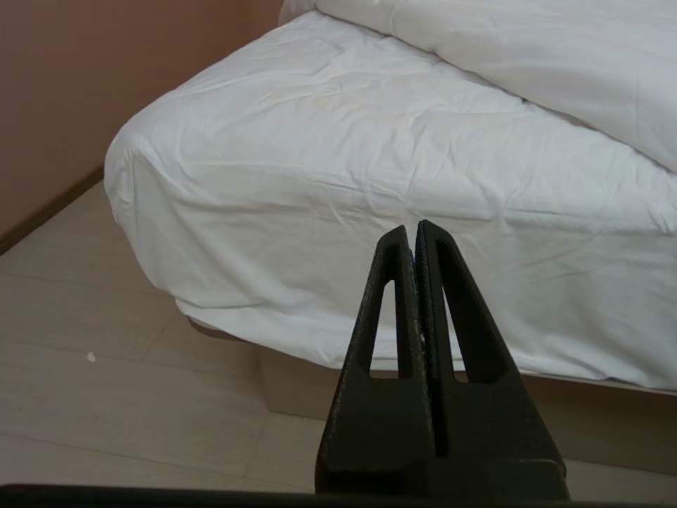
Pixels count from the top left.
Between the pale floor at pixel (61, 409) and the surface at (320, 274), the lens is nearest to the surface at (320, 274).
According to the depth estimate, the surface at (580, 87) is 21.7in from the camera.
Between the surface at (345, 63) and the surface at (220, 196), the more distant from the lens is the surface at (345, 63).
